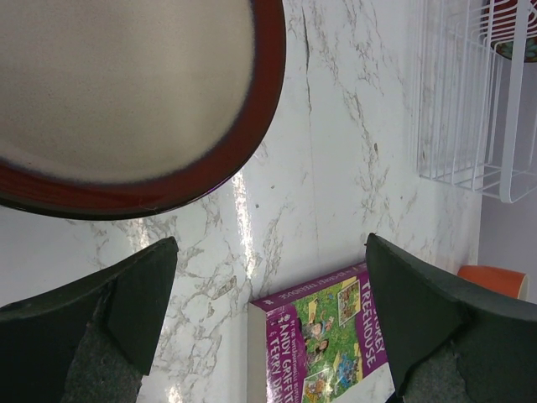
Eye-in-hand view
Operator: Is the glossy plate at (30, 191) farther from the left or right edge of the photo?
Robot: right
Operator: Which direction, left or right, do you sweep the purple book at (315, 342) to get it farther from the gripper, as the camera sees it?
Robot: right
